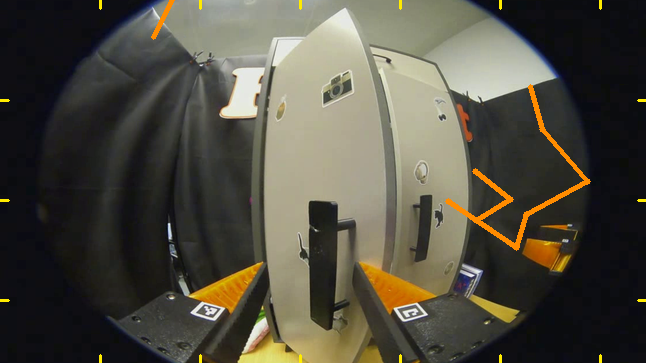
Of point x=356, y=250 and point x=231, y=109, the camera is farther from point x=231, y=109.
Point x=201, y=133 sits 55.1 cm from the camera.
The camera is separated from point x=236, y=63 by 59.0 cm.
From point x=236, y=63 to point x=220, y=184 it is 60.2 cm.
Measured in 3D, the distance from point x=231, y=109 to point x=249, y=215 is 44.7 cm.
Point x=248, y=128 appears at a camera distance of 59.2 cm.
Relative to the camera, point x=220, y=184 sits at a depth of 58.0 cm.
